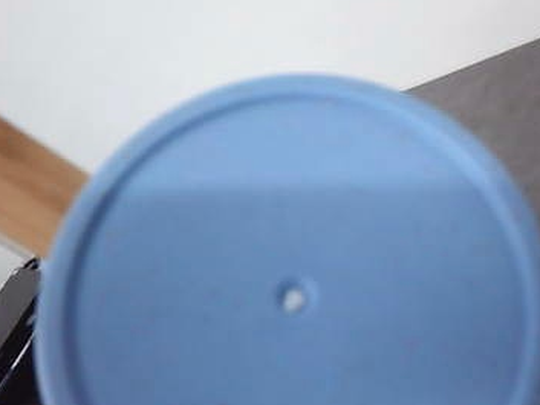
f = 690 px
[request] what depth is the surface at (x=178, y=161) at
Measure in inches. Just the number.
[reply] 3.5
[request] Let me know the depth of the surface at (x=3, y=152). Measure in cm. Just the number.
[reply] 17.3
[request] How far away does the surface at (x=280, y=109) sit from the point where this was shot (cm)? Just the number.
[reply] 9.0
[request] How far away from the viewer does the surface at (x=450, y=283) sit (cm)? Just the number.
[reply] 7.9
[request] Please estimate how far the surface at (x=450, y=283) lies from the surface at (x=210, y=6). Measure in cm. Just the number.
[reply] 66.7
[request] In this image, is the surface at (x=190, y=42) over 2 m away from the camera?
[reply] Nope
